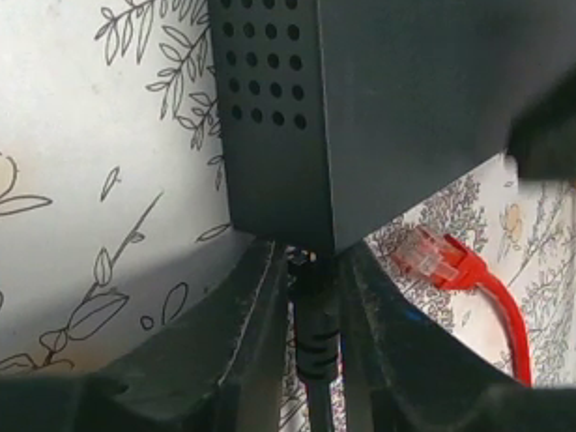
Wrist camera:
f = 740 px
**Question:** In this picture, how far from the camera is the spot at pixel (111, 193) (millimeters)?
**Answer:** 120 mm.

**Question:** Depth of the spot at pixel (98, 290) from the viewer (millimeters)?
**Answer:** 122 mm.

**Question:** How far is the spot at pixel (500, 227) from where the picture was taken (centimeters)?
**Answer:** 24.5 cm.

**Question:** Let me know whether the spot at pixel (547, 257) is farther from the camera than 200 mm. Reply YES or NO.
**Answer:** YES.

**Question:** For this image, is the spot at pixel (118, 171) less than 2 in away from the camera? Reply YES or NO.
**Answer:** NO.

